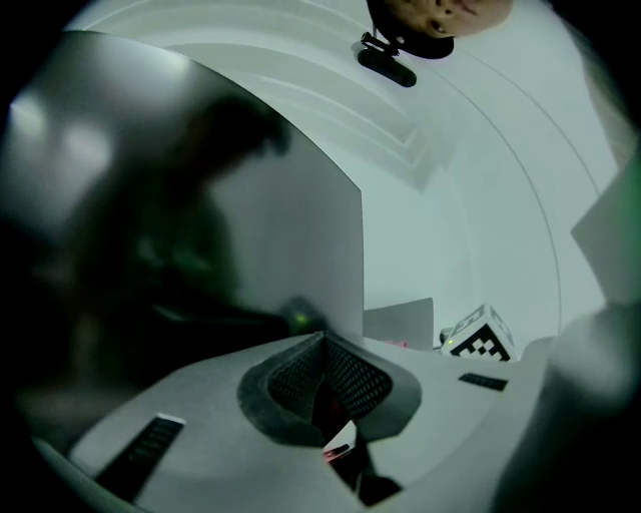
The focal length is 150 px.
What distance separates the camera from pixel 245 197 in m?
0.089

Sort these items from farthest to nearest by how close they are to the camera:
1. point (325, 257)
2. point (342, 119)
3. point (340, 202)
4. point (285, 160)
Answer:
point (342, 119) → point (340, 202) → point (325, 257) → point (285, 160)

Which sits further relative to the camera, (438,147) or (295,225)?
(438,147)

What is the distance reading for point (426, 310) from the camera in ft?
1.360

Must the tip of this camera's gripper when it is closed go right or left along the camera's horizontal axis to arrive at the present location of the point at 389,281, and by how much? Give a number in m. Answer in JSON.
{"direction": "right", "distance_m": 0.201}

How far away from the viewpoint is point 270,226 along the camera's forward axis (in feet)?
0.338

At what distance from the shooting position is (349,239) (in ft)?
0.628

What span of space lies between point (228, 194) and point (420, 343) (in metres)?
0.561

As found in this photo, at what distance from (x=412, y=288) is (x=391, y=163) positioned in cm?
55.4

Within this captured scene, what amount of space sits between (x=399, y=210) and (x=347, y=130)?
1.311 ft

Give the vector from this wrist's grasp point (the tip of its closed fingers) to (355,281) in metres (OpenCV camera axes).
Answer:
(0.036, -0.022, 0.088)

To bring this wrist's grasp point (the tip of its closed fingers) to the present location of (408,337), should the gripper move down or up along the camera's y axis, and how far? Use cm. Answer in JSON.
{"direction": "down", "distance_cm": 17.1}

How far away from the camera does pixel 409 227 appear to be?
0.550 meters

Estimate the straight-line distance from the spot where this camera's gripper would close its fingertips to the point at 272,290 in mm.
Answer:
53

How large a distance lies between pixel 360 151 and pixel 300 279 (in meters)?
0.614

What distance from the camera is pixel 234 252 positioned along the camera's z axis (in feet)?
0.270

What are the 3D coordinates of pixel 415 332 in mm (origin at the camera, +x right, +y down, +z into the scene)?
(276, 221, 380)

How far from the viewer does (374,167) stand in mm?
533

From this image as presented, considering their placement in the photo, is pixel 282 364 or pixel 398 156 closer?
pixel 282 364

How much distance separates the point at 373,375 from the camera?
60mm

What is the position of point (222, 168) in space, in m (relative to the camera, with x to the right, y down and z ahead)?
(-0.061, -0.055, 0.076)

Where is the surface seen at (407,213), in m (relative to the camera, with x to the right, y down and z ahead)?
(0.351, -0.180, 0.564)

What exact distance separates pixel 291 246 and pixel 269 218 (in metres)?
0.028

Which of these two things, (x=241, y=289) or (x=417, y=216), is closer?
(x=241, y=289)

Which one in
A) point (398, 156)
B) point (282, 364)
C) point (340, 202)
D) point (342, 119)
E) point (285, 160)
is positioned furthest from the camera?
point (398, 156)

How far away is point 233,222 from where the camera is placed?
0.082 meters

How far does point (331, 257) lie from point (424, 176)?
0.872m
